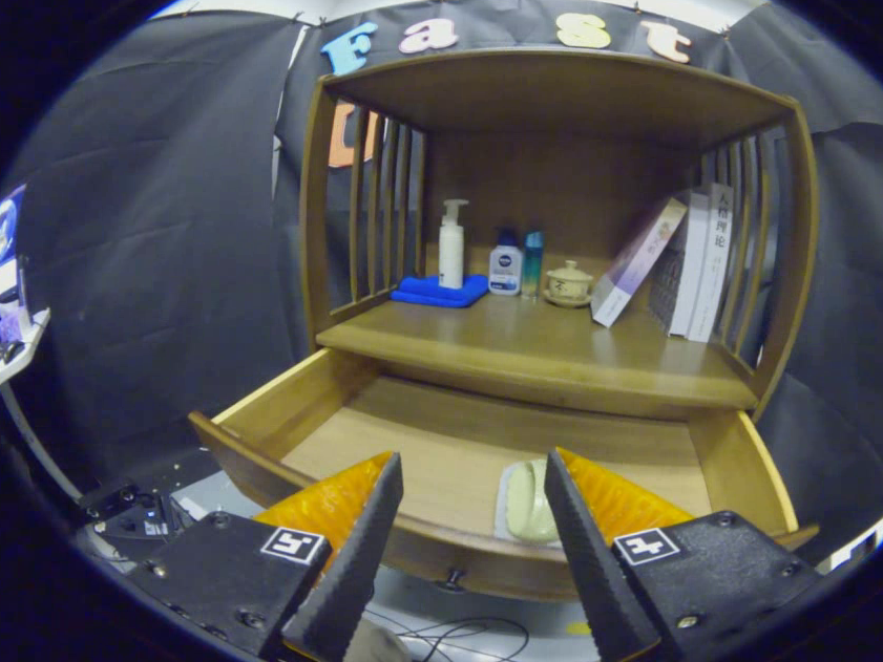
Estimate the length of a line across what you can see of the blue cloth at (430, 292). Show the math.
Actual span ≈ 16.5 cm
Edges: (393, 293), (486, 291)
Apparent span = √((486 - 393)² + (293 - 291)²) = 93 px
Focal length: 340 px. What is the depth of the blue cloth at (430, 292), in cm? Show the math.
Depth = focal length · actual span / apparent span = 340 · 16.5 / 93 = 60.3 cm
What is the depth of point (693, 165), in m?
0.47
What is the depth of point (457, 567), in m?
0.17
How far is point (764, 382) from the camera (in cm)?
25.7
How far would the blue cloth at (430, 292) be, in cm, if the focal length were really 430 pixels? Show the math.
Depth = focal length · actual span / apparent span = 430 · 16.5 / 93 = 76.3 cm
